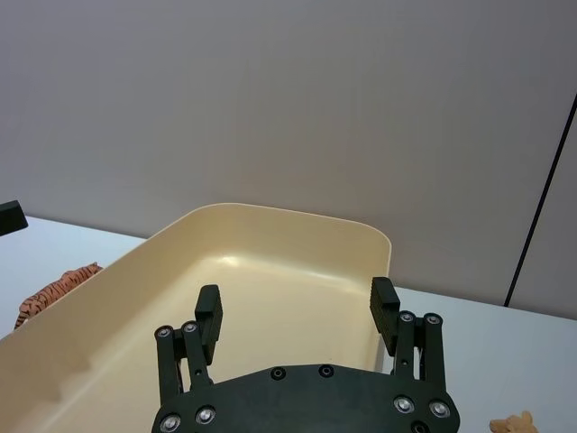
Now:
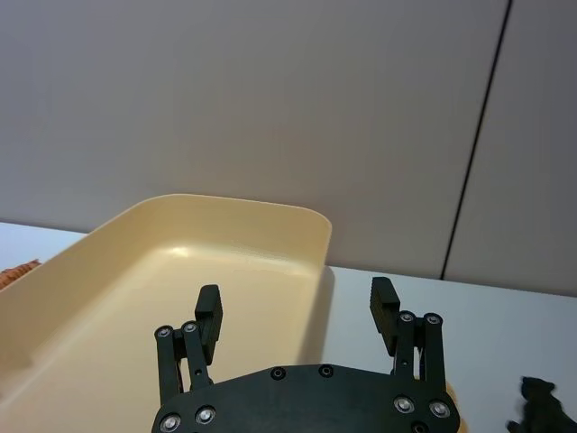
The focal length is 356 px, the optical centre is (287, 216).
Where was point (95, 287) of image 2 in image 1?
[149, 293]
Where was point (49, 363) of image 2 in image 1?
[104, 367]
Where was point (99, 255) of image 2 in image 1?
[154, 262]
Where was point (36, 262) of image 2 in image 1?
[95, 265]
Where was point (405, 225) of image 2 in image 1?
[470, 246]
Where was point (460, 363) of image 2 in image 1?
[537, 405]
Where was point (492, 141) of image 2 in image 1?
out of view
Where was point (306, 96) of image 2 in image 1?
[370, 108]
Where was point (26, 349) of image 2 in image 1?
[85, 353]
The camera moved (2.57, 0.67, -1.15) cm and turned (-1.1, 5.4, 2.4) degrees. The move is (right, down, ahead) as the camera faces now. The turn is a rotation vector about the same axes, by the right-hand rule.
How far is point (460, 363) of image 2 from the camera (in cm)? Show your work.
In image 1: (537, 405)
Lens distortion: small
Without the rotation = (537, 405) rotated by (1.1, -5.4, -2.4) degrees = (495, 376)
Disparity in x = 495 - 460 = 35 px
Pixels from centre = 495 - 287 = 208 px
Depth = (focal length × move right - pixels from centre × move ahead) / disparity = (356 × 2.57 - 208 × (-1.15)) / 35 = (914.92 - (-239.2)) / 35 = 1154.12 / 35 = 33.0 cm
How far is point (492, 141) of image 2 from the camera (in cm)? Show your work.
In image 1: out of view, so can't triangulate
Depth ≈ 35.0 cm
